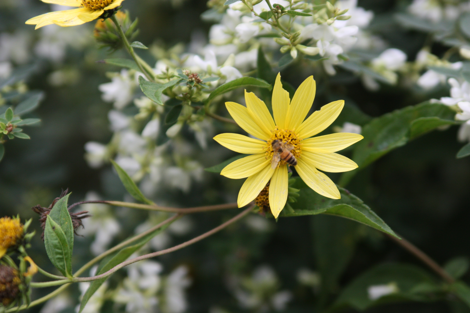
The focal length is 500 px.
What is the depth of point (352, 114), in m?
0.233
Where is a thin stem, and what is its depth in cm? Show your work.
Position in the image: (174, 209)
Opposite edges: (104, 201), (238, 206)
Size in the image = sqrt((238 - 104)^2 + (206 - 201)^2) = 134 px
Physical size ≈ 5.6 cm
Depth = focal length * physical size / size in the image = 500 * 5.6 / 134 = 20.9 cm
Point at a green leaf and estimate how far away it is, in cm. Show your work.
Position in the image: (396, 132)
Opposite edges: (341, 176), (445, 105)
Size in the image = sqrt((445 - 341)^2 + (176 - 105)^2) = 126 px
Physical size ≈ 5.5 cm
Depth = focal length * physical size / size in the image = 500 * 5.5 / 126 = 21.8 cm
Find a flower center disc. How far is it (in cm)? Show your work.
Position in the image: (285, 140)
Opposite edges: (264, 147), (301, 139)
Size in the image = sqrt((301 - 264)^2 + (147 - 139)^2) = 38 px
Physical size ≈ 1.5 cm
Depth = focal length * physical size / size in the image = 500 * 1.5 / 38 = 19.7 cm
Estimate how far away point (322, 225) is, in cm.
27.1
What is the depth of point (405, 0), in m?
0.301
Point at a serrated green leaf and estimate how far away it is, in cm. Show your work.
Position in the image: (335, 207)
Opposite edges: (297, 198), (396, 234)
Size in the image = sqrt((396 - 297)^2 + (234 - 198)^2) = 105 px
Physical size ≈ 4.0 cm
Depth = focal length * physical size / size in the image = 500 * 4.0 / 105 = 19.0 cm
